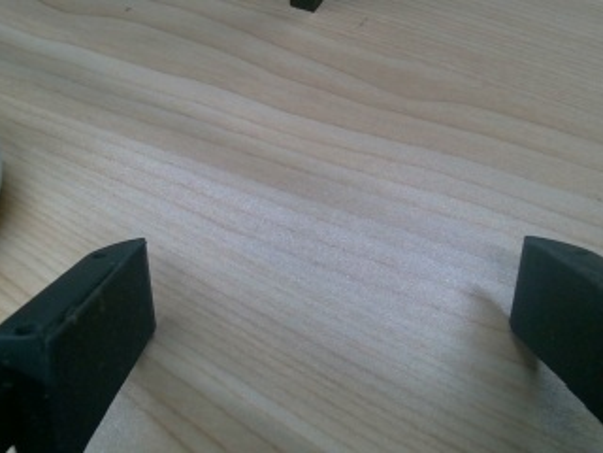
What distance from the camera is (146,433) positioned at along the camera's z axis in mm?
91

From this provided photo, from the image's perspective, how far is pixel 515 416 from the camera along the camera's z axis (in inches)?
3.71

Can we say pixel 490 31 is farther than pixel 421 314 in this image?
Yes

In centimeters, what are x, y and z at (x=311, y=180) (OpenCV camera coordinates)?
(0.3, -1.4, 12.3)

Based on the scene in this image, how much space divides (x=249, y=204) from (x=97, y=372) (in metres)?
0.06

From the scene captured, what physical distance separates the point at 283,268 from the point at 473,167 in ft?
0.22

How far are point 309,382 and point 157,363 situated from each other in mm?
37

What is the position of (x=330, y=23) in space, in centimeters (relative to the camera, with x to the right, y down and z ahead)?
(1.1, -7.8, 15.7)

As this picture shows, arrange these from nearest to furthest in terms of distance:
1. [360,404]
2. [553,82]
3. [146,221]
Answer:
[360,404]
[146,221]
[553,82]

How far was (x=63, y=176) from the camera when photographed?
12.2 centimetres

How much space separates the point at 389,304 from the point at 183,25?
0.13m

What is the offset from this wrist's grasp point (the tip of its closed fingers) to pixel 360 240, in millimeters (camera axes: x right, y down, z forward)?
(10, -5, 2)

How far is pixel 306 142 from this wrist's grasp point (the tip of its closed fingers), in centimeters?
4.0

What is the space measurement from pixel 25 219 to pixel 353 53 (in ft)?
0.40

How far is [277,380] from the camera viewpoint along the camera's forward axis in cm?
9.7

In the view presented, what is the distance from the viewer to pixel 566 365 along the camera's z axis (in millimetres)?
77

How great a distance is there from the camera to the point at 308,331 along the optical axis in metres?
0.10

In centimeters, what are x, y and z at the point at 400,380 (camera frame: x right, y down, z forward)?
(2.3, 3.7, 9.7)

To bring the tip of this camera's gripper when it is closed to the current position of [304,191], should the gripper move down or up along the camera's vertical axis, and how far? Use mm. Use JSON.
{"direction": "up", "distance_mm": 19}

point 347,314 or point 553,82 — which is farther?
point 553,82

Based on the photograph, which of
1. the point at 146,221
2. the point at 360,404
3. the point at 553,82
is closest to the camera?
the point at 360,404

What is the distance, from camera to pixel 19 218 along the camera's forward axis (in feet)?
0.38

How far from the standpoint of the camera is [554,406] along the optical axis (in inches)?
3.76

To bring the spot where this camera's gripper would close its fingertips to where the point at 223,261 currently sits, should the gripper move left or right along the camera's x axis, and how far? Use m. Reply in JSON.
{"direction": "left", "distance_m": 0.028}

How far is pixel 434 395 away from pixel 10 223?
123mm

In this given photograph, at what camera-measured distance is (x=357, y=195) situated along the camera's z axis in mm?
121

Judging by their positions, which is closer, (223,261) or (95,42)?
(223,261)
